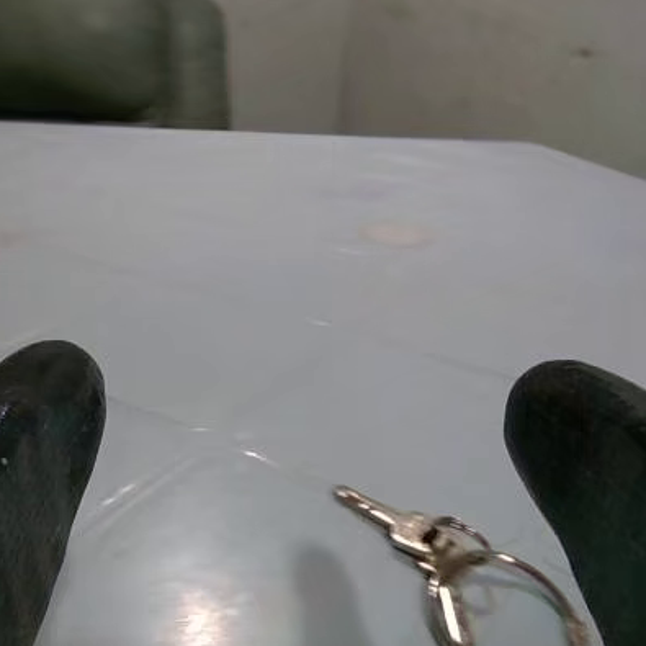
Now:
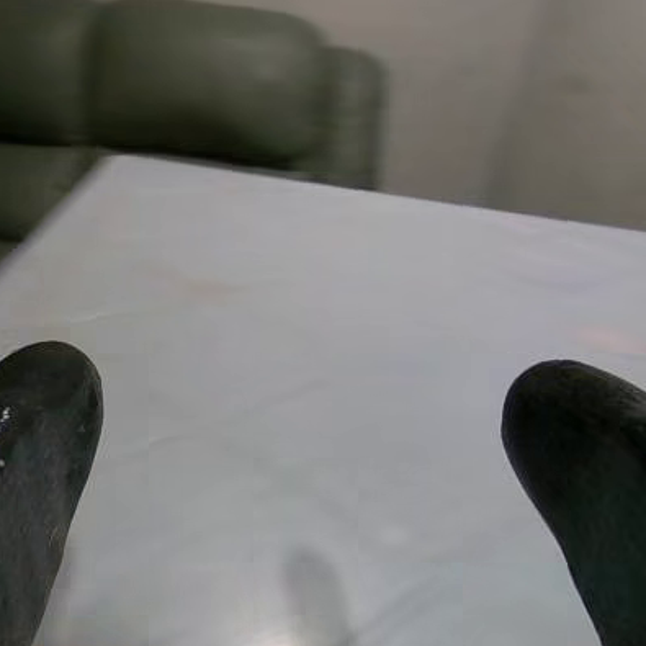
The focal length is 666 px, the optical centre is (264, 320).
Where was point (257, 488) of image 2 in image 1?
hidden
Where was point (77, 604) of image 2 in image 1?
out of view
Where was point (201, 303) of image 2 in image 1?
[16, 250]
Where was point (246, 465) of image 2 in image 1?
hidden
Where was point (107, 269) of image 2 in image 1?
out of view
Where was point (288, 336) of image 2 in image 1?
[103, 268]
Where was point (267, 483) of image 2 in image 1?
hidden
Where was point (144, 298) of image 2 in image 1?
out of view
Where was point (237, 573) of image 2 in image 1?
hidden
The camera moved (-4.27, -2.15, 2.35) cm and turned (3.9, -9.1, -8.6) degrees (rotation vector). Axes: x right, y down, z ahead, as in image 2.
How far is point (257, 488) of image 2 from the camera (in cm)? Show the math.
Match in image 1: hidden, so can't triangulate
Depth ≈ 24.8 cm
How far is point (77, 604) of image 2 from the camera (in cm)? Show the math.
Match in image 1: out of view, so can't triangulate
Depth ≈ 18.7 cm
